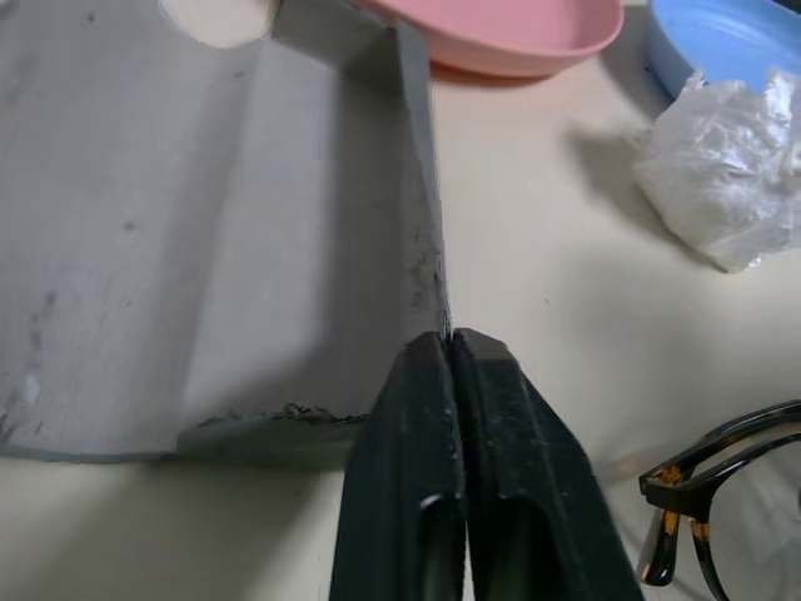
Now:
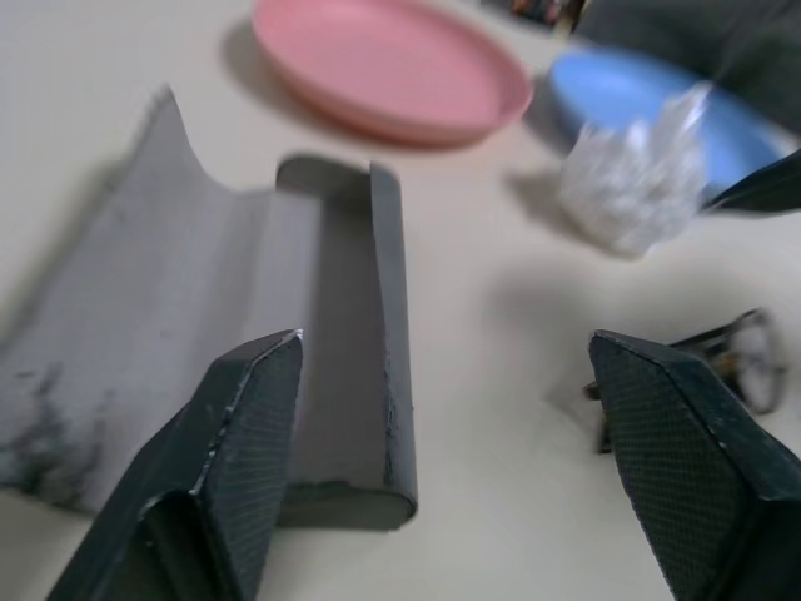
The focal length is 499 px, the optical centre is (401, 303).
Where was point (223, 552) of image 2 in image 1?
on the gripper
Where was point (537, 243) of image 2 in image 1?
[600, 231]
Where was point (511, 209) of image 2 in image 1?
[570, 179]
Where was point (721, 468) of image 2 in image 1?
on the gripper
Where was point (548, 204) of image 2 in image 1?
[621, 178]
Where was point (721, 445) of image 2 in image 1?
on the gripper
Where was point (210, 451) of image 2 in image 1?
on the gripper
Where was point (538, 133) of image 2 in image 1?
[619, 81]
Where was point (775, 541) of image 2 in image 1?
on the gripper
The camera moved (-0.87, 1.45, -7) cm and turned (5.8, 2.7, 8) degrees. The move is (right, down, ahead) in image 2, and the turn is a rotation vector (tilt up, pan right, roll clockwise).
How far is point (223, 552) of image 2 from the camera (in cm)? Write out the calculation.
Match in image 1: it moves with the camera, so can't triangulate
Depth by eye ≈ 6.2 cm
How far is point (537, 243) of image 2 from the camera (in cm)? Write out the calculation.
Match in image 1: (600, 231)
Lens distortion: small
Corrected for the turn = (600, 231) rotated by (-5.8, -2.7, -8) degrees = (563, 258)
Shift in x = 563 − 537 = 26 px
Pixels from centre = 563 − 401 = 162 px
Depth = (focal length × move right − pixels from centre × move ahead) / shift = (499 × (-0.87) − 162 × (-7)) / 26 = (-434.13 − (-1134)) / 26 = 699.87 / 26 = 26.9 cm
